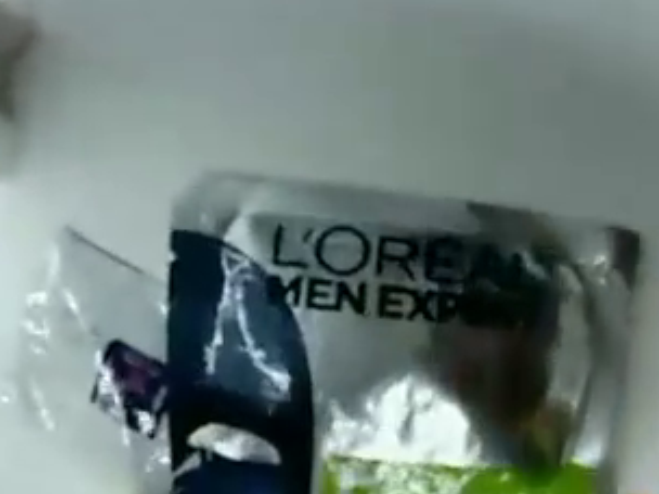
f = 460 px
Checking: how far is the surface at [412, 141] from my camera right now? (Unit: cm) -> 10.9
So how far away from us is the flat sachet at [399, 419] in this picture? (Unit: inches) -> 4.0
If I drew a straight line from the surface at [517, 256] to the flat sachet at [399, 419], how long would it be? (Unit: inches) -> 1.9
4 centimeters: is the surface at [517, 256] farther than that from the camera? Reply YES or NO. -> YES.
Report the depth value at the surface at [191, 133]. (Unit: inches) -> 4.5
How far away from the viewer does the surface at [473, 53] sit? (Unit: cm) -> 10.8
